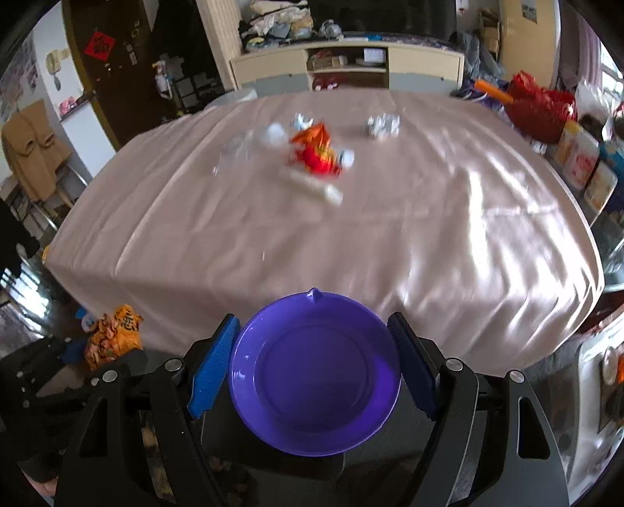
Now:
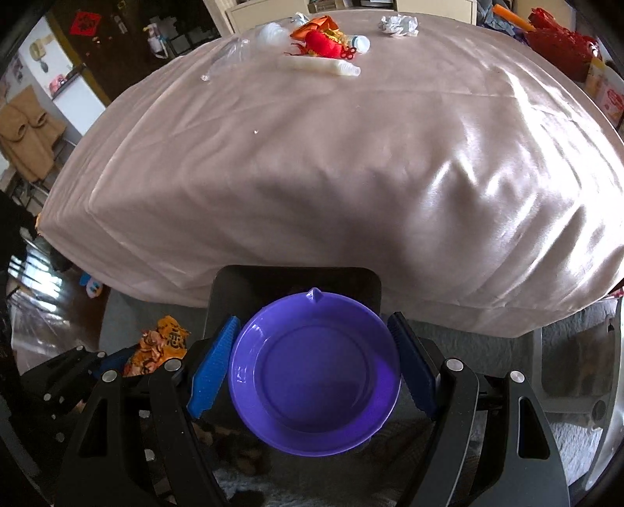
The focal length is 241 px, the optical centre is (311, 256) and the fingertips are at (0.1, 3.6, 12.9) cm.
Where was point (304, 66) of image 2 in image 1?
[299, 184]
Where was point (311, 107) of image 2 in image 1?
[304, 237]
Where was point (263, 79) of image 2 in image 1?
[266, 190]
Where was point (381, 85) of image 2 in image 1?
[358, 215]
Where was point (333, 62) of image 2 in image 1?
[323, 186]
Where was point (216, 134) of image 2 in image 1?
[233, 249]
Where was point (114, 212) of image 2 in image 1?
[142, 287]
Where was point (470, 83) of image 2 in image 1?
[432, 201]
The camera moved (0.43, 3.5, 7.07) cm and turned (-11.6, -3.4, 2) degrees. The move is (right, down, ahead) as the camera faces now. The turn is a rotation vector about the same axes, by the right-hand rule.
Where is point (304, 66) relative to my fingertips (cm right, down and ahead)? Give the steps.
Match in image 1: (299, 184)
Lens distortion: too large to triangulate
Depth by eye ≈ 15.9 cm
Right of the camera ≈ -0.6 cm
Down from the camera ≈ -16.3 cm
From the fingertips = (right, down, depth) - fingertips = (-0.6, -16.3, 15.9) - (0.1, 3.6, 12.9) = (-0.7, -19.9, 3.0) cm
Would the fingertips close on that exact spot? no
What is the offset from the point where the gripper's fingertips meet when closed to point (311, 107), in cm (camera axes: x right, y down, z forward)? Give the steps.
Match in image 1: (304, 237)
Lens distortion: too large to triangulate
Depth by eye ≈ 12.8 cm
Right of the camera ≈ 0.0 cm
Down from the camera ≈ -9.2 cm
From the fingertips = (right, down, depth) - fingertips = (0.0, -9.2, 12.8) - (0.1, 3.6, 12.9) = (-0.1, -12.8, -0.1) cm
Would the fingertips close on that exact spot? no
